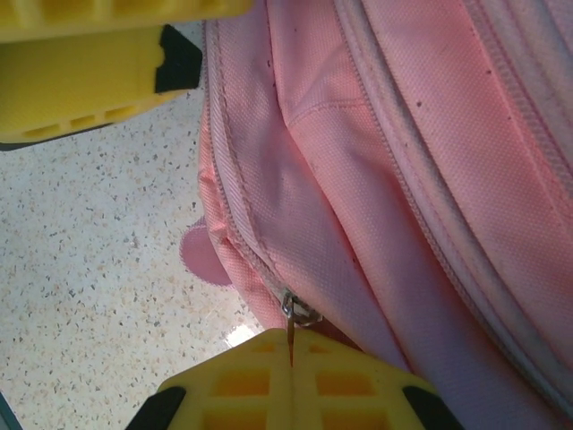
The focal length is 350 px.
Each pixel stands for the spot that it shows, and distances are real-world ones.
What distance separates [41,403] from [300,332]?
22.0cm

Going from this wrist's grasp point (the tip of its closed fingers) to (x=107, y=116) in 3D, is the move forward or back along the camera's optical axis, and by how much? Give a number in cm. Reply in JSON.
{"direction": "forward", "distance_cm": 2.3}

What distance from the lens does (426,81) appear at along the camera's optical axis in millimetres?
91

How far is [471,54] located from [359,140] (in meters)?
0.034

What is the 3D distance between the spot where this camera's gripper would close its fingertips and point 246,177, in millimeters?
48

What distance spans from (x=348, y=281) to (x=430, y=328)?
22 mm

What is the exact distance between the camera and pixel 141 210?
0.205m

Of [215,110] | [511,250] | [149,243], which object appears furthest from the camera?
[149,243]

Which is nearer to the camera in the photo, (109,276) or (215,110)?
(215,110)

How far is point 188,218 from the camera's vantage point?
19.3 centimetres

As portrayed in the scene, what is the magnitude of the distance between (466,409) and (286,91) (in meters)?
0.098

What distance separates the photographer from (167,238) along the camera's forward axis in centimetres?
19.6

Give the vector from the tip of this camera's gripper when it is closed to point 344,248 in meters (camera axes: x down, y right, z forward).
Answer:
(-0.027, 0.014, 0.001)

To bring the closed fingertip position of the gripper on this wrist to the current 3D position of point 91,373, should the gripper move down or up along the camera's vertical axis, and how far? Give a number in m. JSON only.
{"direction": "down", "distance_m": 0.056}

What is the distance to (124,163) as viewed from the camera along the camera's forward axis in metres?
0.214

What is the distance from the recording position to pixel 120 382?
19.6cm

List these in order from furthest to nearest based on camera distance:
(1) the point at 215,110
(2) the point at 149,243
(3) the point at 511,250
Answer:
(2) the point at 149,243 → (1) the point at 215,110 → (3) the point at 511,250

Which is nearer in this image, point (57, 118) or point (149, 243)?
point (57, 118)

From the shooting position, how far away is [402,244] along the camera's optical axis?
9.1 cm

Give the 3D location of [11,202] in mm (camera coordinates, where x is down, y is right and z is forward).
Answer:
(-12, -198, 248)

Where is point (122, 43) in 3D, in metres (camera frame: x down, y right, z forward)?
(-0.053, -0.050, 0.104)

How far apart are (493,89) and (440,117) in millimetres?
13

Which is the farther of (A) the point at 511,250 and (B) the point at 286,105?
(B) the point at 286,105

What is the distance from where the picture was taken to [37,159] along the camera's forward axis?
0.800 ft

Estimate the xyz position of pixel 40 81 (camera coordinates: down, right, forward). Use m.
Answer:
(-0.038, -0.068, 0.095)

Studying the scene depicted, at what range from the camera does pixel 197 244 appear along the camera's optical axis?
0.186m

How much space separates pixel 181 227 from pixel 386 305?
13.6 cm
